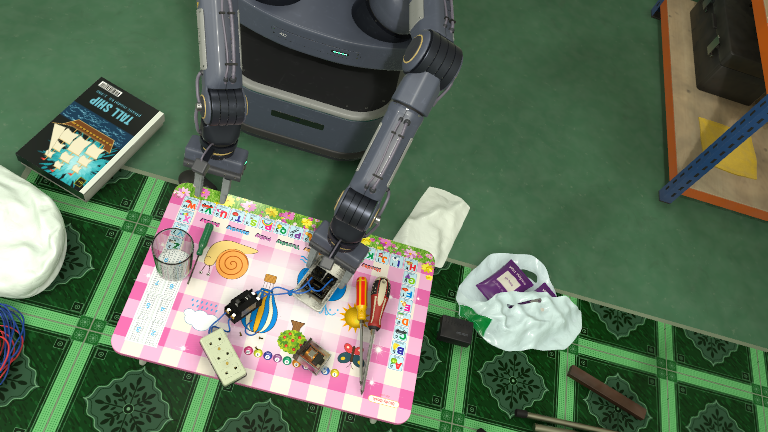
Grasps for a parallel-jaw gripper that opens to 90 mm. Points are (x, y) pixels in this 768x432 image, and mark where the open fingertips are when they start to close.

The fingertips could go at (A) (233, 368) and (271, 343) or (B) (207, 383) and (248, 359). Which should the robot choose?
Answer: B

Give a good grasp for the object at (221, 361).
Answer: [[206, 369], [238, 351]]

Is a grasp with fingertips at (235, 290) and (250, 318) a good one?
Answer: Yes

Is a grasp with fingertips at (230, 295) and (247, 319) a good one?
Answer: Yes

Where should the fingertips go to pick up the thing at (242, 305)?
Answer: [[221, 311], [264, 300]]

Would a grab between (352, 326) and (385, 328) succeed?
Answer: Yes

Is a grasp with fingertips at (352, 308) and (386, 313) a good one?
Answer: Yes

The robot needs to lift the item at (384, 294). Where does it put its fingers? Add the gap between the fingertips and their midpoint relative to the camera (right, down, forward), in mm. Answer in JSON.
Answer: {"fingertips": [[353, 311], [386, 313]], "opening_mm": 71, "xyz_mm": [-30, 204, 1422]}

